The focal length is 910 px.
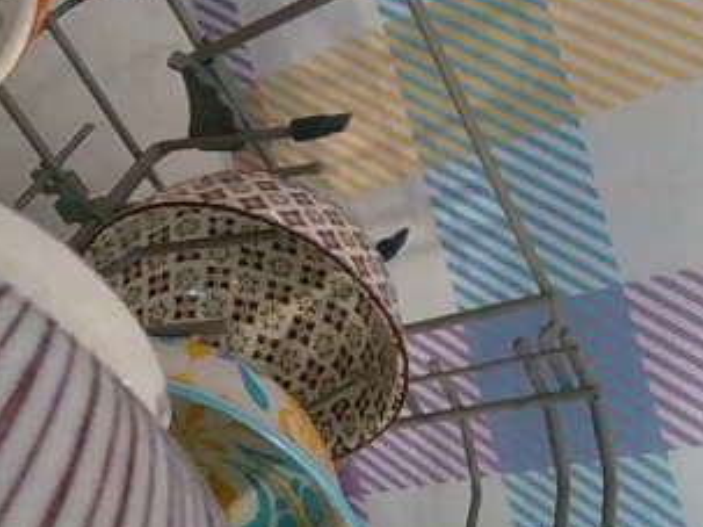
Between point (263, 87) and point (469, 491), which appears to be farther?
point (263, 87)

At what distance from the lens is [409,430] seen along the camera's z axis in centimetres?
53.9

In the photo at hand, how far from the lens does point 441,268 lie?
1.734 ft

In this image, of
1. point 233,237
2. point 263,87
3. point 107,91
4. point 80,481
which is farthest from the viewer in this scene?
point 263,87

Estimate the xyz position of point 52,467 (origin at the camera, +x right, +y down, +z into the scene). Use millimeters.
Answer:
(-20, 14, 59)

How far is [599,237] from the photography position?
49.0 centimetres

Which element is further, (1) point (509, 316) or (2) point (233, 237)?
(1) point (509, 316)

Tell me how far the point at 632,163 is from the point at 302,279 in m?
0.25

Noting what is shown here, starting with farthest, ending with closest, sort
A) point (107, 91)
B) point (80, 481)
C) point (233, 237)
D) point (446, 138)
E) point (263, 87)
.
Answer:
point (263, 87) → point (446, 138) → point (107, 91) → point (233, 237) → point (80, 481)

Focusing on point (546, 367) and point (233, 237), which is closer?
point (233, 237)

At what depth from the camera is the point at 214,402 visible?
22.0cm

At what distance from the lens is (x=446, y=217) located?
52.5 cm

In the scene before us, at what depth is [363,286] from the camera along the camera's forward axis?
0.947 feet

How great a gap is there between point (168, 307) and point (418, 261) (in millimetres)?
274

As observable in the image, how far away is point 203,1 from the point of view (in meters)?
0.57

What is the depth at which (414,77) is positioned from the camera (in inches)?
20.86

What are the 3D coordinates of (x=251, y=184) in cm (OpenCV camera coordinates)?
(-3.3, -2.6, 30.2)

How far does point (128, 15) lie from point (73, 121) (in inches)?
3.43

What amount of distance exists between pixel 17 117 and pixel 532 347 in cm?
30.2

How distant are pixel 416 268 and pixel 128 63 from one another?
19.9 centimetres

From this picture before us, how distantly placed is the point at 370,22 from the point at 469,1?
59mm

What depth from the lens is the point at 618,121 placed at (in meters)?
0.48

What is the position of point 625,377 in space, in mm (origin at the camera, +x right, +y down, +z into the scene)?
(139, 59, 487)
